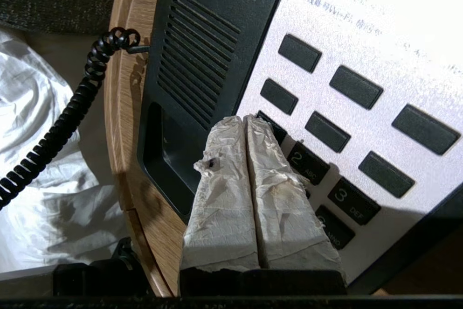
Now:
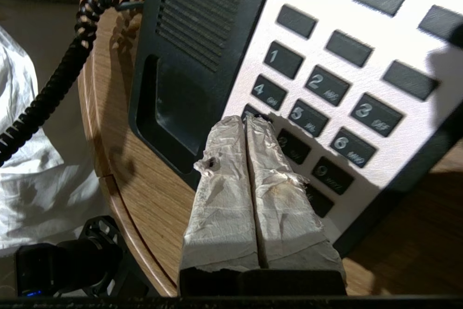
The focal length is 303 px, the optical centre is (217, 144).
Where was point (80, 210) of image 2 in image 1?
[115, 227]
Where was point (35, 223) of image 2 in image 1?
[73, 239]
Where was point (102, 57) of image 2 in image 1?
[126, 96]
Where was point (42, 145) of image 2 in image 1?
[79, 168]
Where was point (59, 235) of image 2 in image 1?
[95, 251]
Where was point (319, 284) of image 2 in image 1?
on the gripper
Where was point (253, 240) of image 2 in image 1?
on the gripper
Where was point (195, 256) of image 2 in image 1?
on the gripper
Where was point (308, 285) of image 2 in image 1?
on the gripper
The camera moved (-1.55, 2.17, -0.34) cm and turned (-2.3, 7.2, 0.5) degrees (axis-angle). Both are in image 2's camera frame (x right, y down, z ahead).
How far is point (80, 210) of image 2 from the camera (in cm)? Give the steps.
In image 1: (115, 227)
Lens distortion: small
Corrected for the turn = (115, 227) rotated by (2.3, -7.2, -0.5) degrees = (73, 219)
Parallax in y = 219 - 210 = 9 px, too small to triangulate
Depth by eye: about 68.9 cm
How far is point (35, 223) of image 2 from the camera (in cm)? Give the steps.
In image 1: (73, 239)
Lens distortion: small
Corrected for the turn = (73, 239) rotated by (2.3, -7.2, -0.5) degrees = (26, 234)
Parallax in y = 234 - 223 = 11 px
Pixels from centre = 234 - 144 = 90 px
Depth = (focal length * move down - pixels from centre * move ahead) / parallax = (303 * 2.17 - 90 * (-0.34)) / 11 = (657.51 - (-30.6)) / 11 = 688.11 / 11 = 62.6 cm
